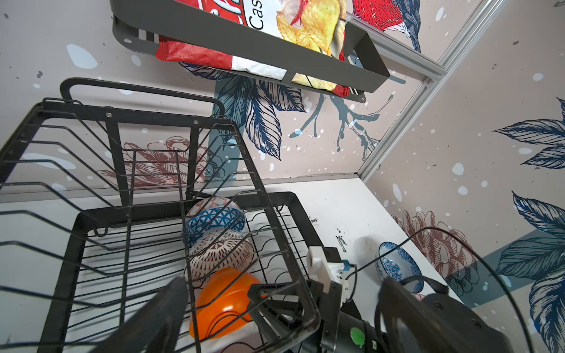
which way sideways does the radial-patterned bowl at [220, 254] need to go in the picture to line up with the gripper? Right
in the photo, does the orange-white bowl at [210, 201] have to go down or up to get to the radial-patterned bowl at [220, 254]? Down
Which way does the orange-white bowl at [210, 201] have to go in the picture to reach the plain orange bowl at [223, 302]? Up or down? Down
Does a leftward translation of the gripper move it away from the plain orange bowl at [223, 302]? No
